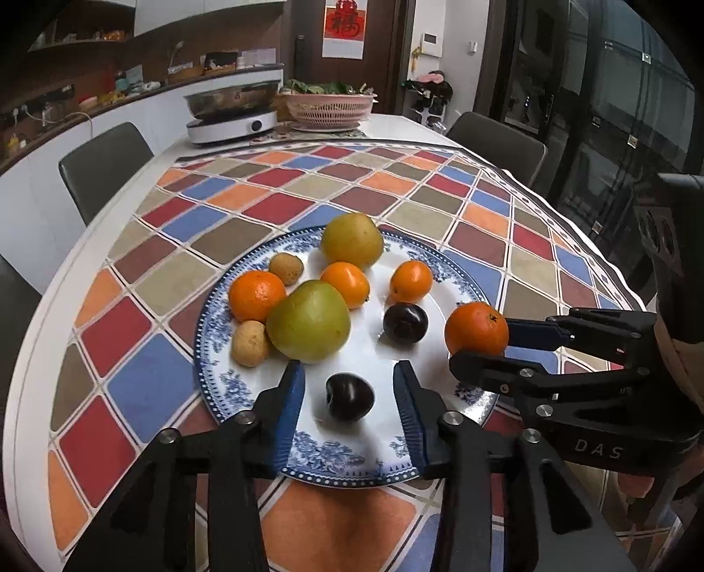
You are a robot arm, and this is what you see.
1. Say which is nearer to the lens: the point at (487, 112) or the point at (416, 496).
The point at (416, 496).
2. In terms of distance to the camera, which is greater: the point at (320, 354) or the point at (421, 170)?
The point at (421, 170).
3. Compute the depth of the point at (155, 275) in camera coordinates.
0.215 metres.
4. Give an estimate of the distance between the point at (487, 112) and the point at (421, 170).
1.593 metres.
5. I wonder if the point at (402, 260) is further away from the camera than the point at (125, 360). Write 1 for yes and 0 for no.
1
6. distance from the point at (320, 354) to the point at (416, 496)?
0.098 metres.
